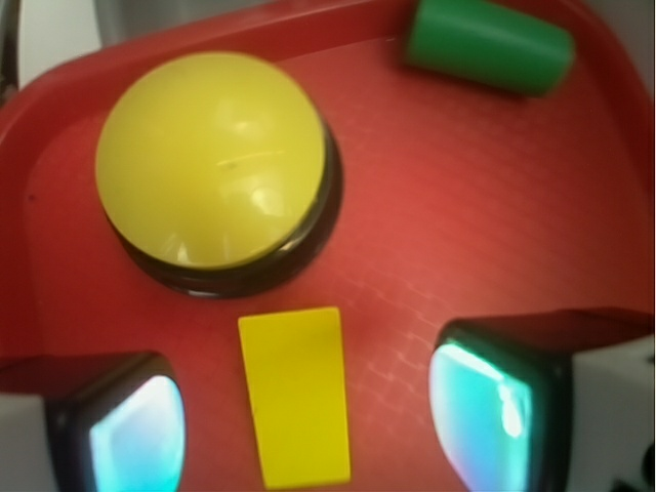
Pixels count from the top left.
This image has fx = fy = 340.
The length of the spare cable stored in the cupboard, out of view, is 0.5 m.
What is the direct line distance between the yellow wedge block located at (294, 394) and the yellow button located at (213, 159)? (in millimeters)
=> 75
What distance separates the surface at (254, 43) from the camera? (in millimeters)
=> 130
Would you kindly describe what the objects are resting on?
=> The objects are resting on a red tray with a raised rim.
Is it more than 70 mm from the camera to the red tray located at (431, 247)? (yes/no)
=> Yes.
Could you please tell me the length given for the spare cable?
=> The spare cable's length is given as 0.5 m.
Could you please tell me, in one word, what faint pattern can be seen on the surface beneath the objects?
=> Grid
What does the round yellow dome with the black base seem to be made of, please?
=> Shiny, hard plastic
